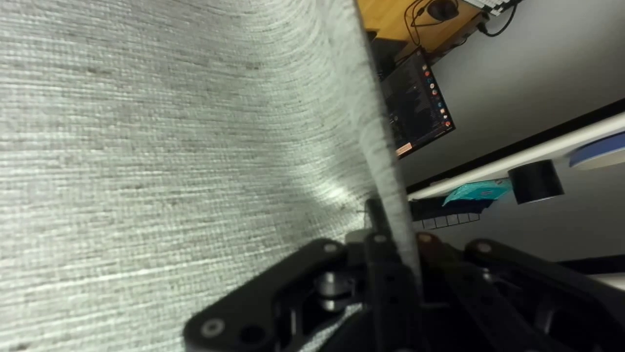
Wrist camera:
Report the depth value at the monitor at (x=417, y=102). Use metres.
1.254

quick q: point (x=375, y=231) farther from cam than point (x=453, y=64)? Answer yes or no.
no

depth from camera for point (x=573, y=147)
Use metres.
0.866

